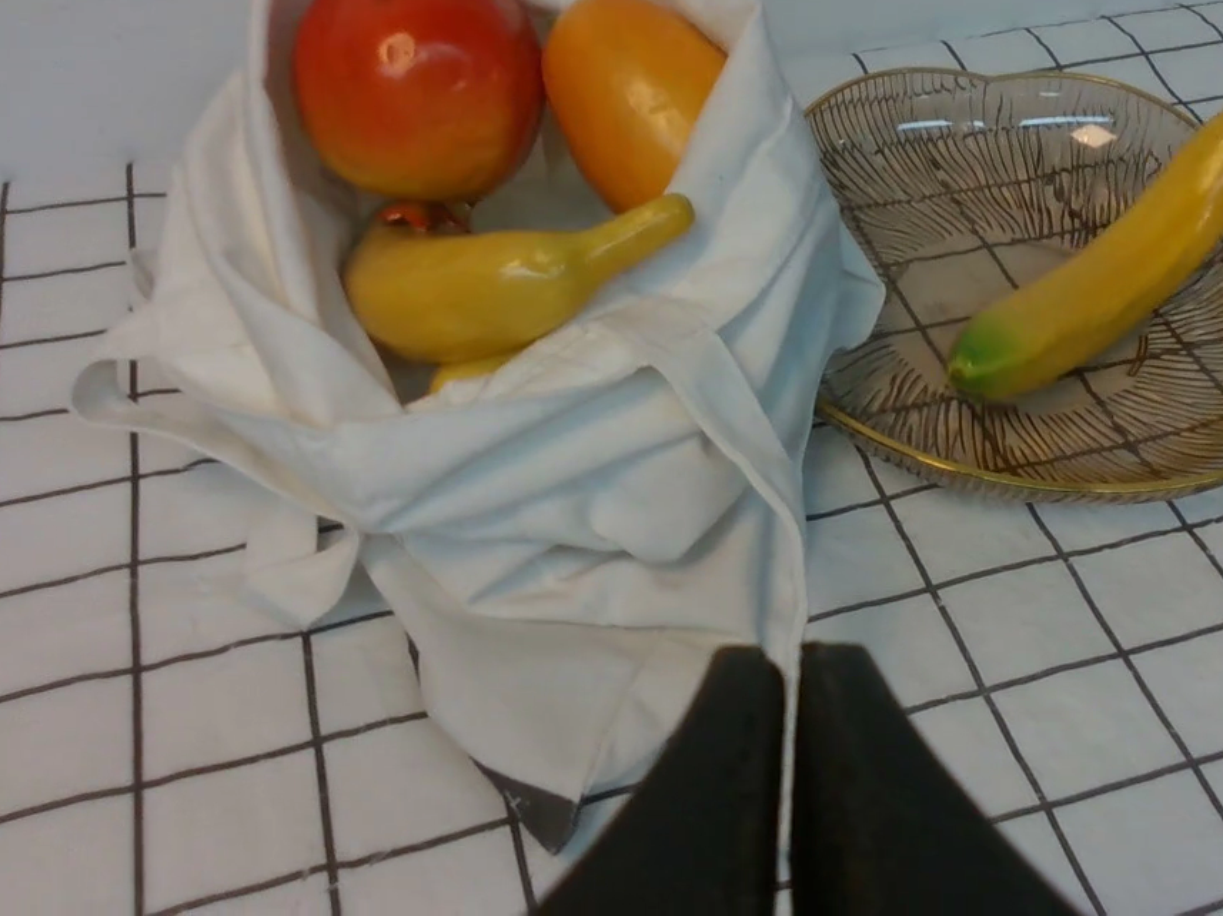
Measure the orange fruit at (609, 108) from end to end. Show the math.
Real span ≈ 5.5 cm
Endpoints: (581, 170), (657, 4)
Span in pixels = √((657 - 581)² + (170 - 4)²) = 183 px
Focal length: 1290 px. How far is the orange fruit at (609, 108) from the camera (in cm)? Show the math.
Depth = focal length · real span / span in pixels = 1290 · 5.5 / 183 = 38.8 cm
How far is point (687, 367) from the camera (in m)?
0.343
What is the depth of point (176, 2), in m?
0.511
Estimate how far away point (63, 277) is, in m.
0.489
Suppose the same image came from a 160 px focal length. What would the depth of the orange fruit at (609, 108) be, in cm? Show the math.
Depth = focal length · real span / span in pixels = 160 · 5.5 / 183 = 4.8 cm
